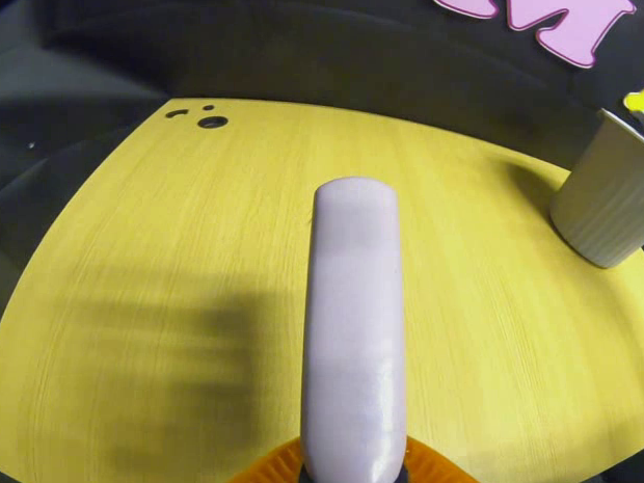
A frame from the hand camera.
What's the distance from my viewpoint to the ribbed off-white garbage bin seen at (620, 190)? A rough figure will do.
Answer:
approximately 12 in
What depth would a depth sensor at the camera report for the wood-grain yellow desktop seen at (153, 302)? A rough figure will do.
Answer:
approximately 10 in
Camera distance of the spot at (371, 259)? A rough figure will do.
Answer:
approximately 5 in
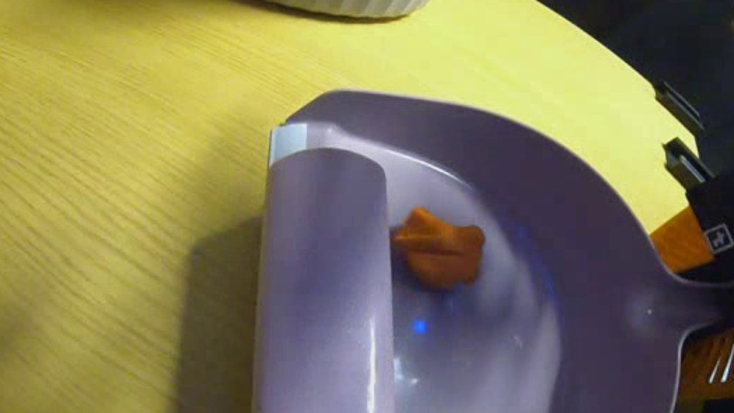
What's the distance from my viewpoint to the orange wad seen at (439, 247)? A rough figure will do.
Answer:
approximately 7 in
What depth would a depth sensor at the camera report for the spot at (58, 241)? A rough figure will do.
Answer:
approximately 5 in
Camera distance of the pale lilac broom seen at (322, 361)? A rough figure will do.
Answer:
approximately 4 in
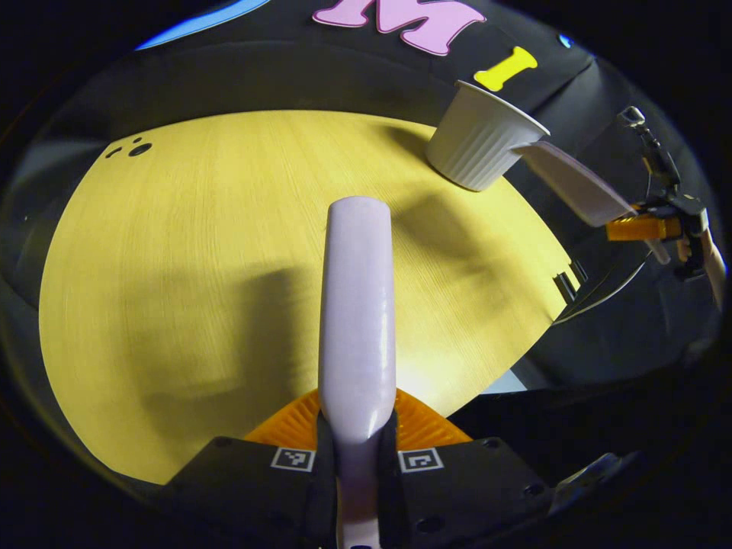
What's the distance from my viewpoint to the yellow table seen at (171, 305)? A rough figure will do.
Answer:
approximately 7 in
What depth would a depth sensor at the camera report for the bin seen at (480, 141)? A rough figure will do.
Answer:
approximately 13 in
Camera distance of the white broom seen at (357, 305)? A rough figure will do.
Answer:
approximately 4 in
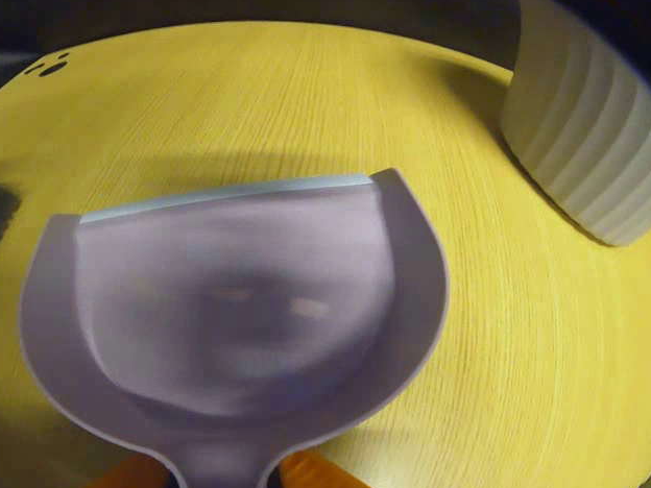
What's the distance from my viewpoint to the spot at (444, 393)? A rough figure will do.
Answer:
approximately 7 in
What depth would a depth sensor at the camera report for the spot at (209, 111)? A rough figure will do.
Answer:
approximately 11 in
Camera distance of the spot at (118, 325)? A rough figure will do.
Answer:
approximately 6 in
